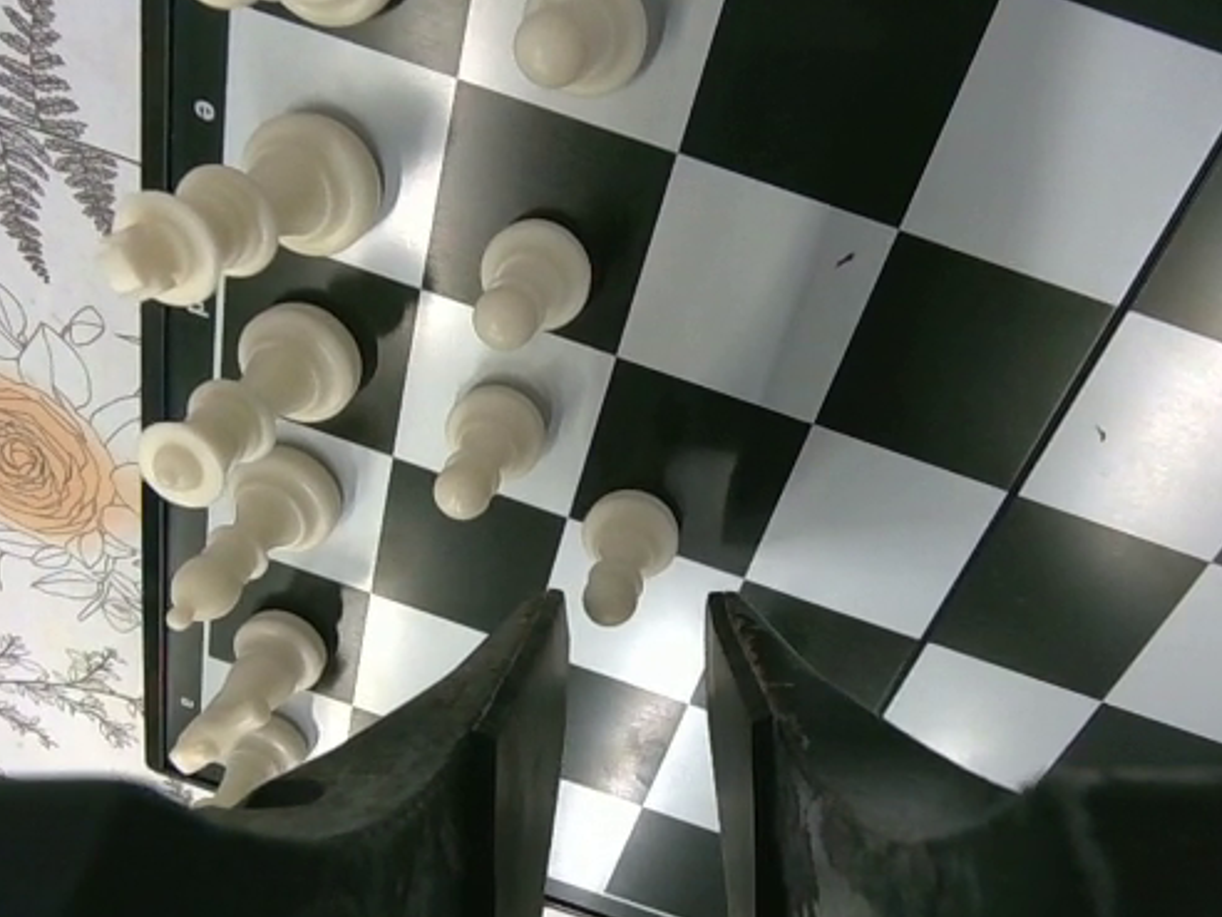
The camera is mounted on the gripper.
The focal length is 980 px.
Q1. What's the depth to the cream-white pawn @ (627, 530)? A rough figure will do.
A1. I'd say 15 centimetres.

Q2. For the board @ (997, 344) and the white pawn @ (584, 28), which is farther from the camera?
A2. The board is further.

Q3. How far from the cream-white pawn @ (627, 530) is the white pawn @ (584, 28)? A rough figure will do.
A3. Roughly 7 centimetres.

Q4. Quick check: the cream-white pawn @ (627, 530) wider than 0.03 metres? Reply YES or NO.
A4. NO

